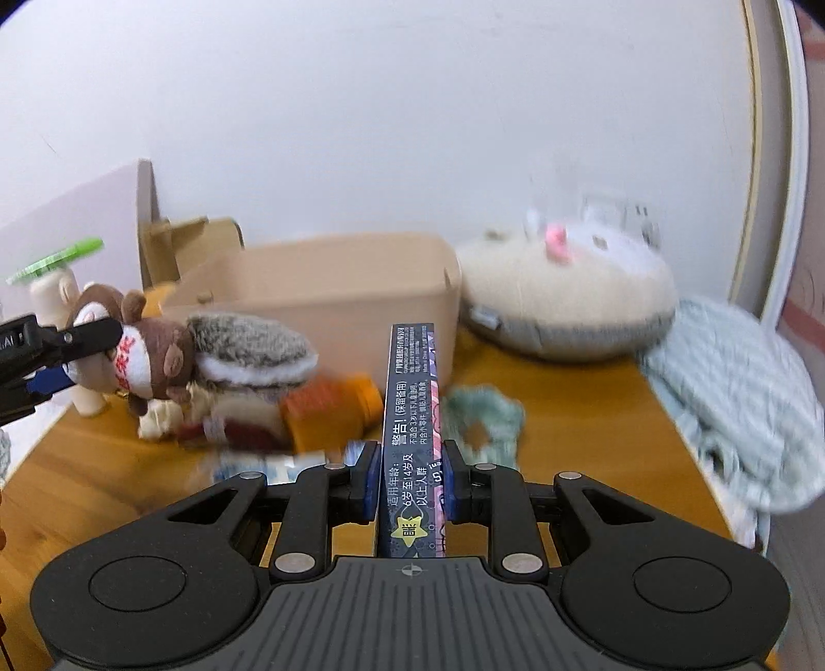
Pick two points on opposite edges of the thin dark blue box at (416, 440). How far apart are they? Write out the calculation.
True span ≈ 1.9 cm
Endpoints: (382, 440), (441, 440)
Span in the image = 441 − 382 = 59 px
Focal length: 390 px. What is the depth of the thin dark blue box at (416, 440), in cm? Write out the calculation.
Distance from the camera = focal length × true span ÷ span in the image = 390 × 1.9 ÷ 59 = 12.6 cm
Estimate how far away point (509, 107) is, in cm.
48.8
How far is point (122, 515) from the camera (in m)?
0.240
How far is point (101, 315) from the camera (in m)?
0.169
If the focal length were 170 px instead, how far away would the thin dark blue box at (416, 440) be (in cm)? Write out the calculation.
Distance from the camera = focal length × true span ÷ span in the image = 170 × 1.9 ÷ 59 = 5.5 cm
